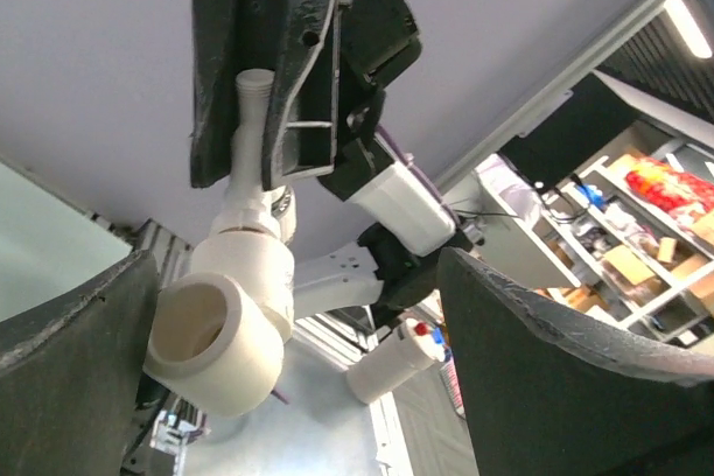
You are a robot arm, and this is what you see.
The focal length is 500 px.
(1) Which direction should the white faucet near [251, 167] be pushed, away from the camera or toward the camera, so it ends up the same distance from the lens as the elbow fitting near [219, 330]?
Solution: toward the camera
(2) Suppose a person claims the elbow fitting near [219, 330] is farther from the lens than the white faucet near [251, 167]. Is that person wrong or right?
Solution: wrong
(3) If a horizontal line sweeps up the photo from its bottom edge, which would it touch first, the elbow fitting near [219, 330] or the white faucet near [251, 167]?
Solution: the elbow fitting
